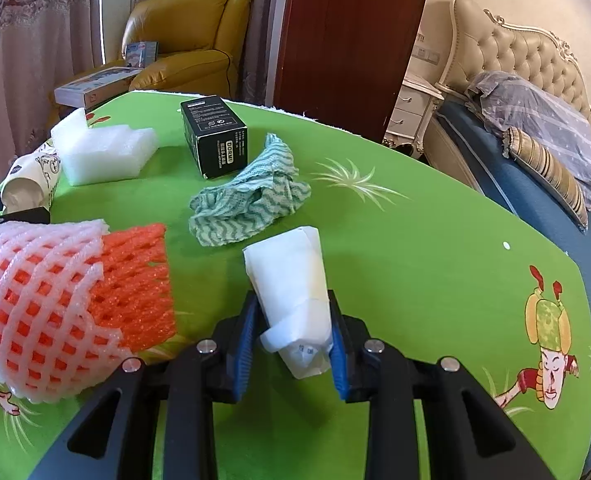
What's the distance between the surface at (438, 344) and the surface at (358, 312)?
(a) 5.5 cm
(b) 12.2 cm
(a)

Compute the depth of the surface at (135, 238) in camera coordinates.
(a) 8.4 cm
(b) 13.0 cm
(a)

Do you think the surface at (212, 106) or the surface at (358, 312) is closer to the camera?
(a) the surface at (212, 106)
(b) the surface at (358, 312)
(b)

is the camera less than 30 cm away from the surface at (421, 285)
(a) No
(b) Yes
(b)

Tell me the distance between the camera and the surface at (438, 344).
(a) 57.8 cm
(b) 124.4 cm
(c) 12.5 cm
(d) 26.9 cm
(c)

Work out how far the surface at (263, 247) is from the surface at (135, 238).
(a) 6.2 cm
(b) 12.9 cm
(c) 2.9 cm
(a)

